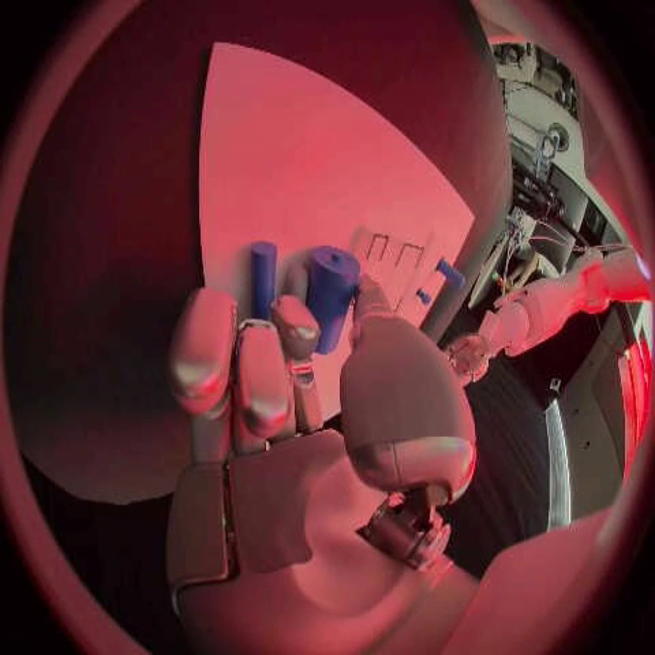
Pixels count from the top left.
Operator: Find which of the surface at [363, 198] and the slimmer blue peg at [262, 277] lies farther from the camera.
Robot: surface at [363, 198]
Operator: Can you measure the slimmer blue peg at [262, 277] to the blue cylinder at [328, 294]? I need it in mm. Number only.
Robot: 39
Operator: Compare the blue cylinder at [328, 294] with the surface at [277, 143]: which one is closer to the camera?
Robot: surface at [277, 143]
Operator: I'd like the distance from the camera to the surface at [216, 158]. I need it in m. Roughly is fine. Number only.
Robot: 0.06
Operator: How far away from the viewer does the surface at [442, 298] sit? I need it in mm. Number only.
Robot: 386
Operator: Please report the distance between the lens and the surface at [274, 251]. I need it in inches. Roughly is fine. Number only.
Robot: 4
